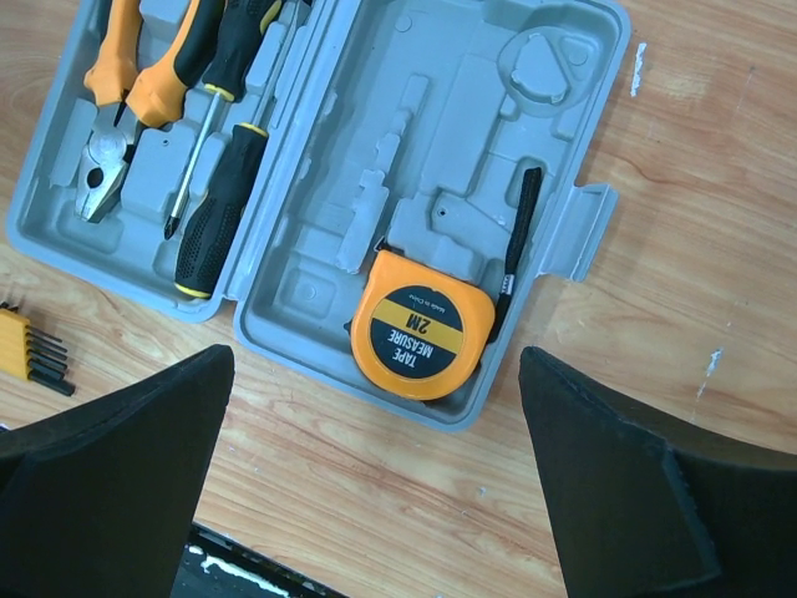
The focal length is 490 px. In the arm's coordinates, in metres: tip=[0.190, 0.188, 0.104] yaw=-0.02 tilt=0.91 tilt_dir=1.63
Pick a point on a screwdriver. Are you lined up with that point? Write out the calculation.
Screwdriver: at (247, 19)
Where the gripper would land, going straight down: (394, 345)
Offset right in the image ≈ -0.069 m
Offset up in the image ≈ 0.151 m
Image right, in the arm's axes = (cos(yaw), sin(yaw)) = (cos(-0.02), sin(-0.02)) = (1.000, -0.020)
Image up, in the arm's axes = (-sin(yaw), cos(yaw)) = (0.020, 1.000)
Move = offset right · image right + offset up · image up = -0.069 · (1.000, -0.020) + 0.151 · (0.020, 1.000) = (-0.066, 0.152) m
New position = tip + move = (0.190, 0.188) + (-0.066, 0.152) = (0.124, 0.340) m
Length of the move = √((-0.066)² + 0.152²) = 0.166 m
Lined up (within 0.02 m)? 0.166 ≥ 0.02, so no
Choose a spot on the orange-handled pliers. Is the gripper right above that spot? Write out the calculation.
Orange-handled pliers: at (153, 94)
Where the gripper would land, going straight down: (394, 345)
Offset right in the image ≈ -0.114 m
Offset up in the image ≈ 0.118 m
Image right, in the arm's axes = (cos(yaw), sin(yaw)) = (cos(-0.02), sin(-0.02)) = (1.000, -0.020)
Image up, in the arm's axes = (-sin(yaw), cos(yaw)) = (0.020, 1.000)
Move = offset right · image right + offset up · image up = -0.114 · (1.000, -0.020) + 0.118 · (0.020, 1.000) = (-0.112, 0.120) m
New position = tip + move = (0.190, 0.188) + (-0.112, 0.120) = (0.078, 0.308) m
Length of the move = √((-0.112)² + 0.120²) = 0.164 m
Lined up (within 0.02 m)? 0.164 ≥ 0.02, so no
